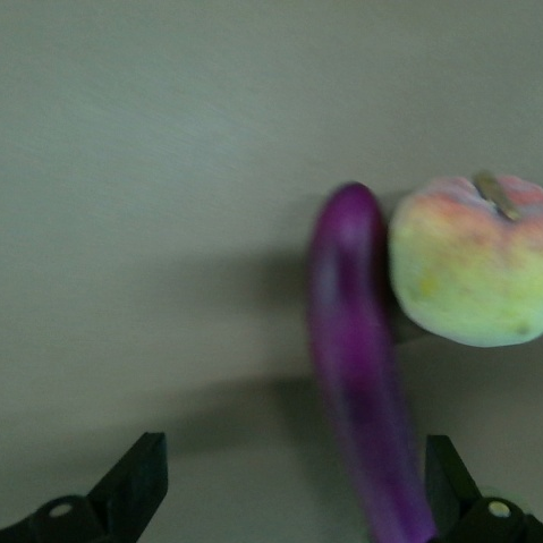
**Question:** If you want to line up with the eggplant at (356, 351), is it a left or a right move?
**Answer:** Right, as far as I can tell.

